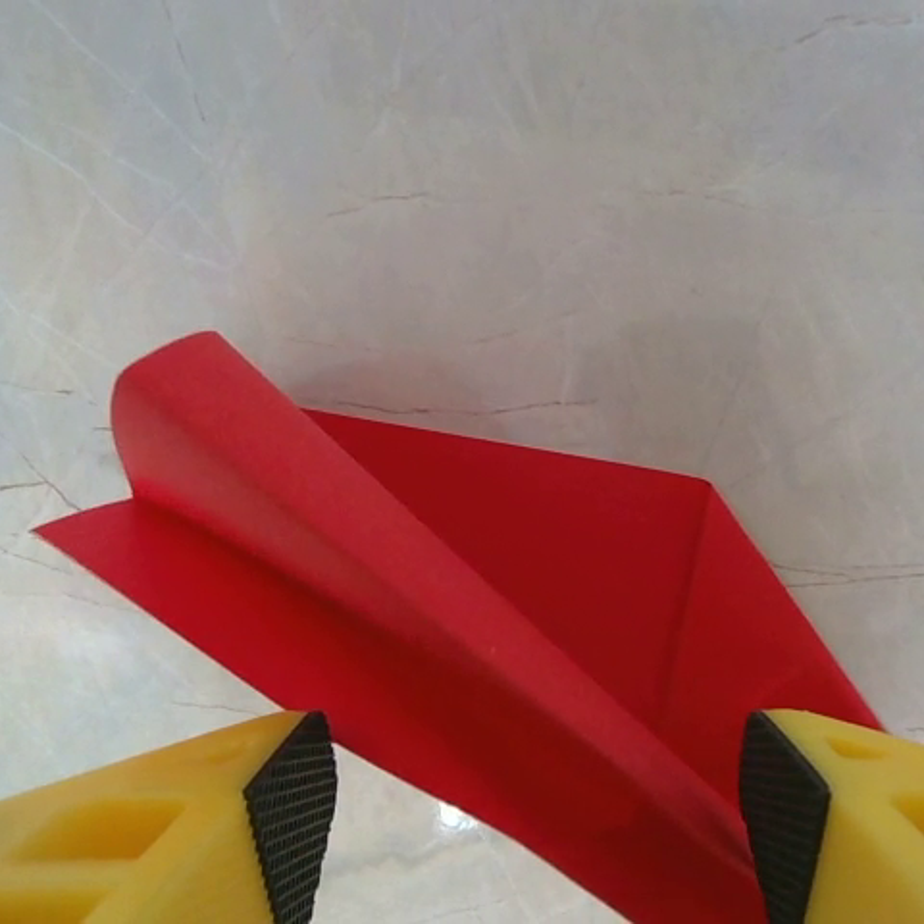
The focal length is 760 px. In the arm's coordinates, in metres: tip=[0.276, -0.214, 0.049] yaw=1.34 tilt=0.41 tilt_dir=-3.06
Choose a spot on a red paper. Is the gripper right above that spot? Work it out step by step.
Red paper: at (545, 636)
Going straight down, the gripper lands at: (557, 670)
Gap right in the picture ≈ -0.002 m
Gap up in the picture ≈ 0.005 m
Picture right, in the arm's axes = (cos(yaw), sin(yaw)) = (cos(1.34), sin(1.34)) = (0.229, 0.973)
Picture up, in the arm's axes = (-sin(yaw), cos(yaw)) = (-0.973, 0.229)
Move = gap right × picture right + gap up × picture up = -0.002 × (0.229, 0.973) + 0.005 × (-0.973, 0.229) = (-0.005, -0.001) m
New position = tip + move = (0.276, -0.214) + (-0.005, -0.001) = (0.271, -0.215) m
Length of the move = √((-0.005)² + (-0.001)²) = 0.005 m
Lined up (within 0.02 m)? 0.005 < 0.02, so yes
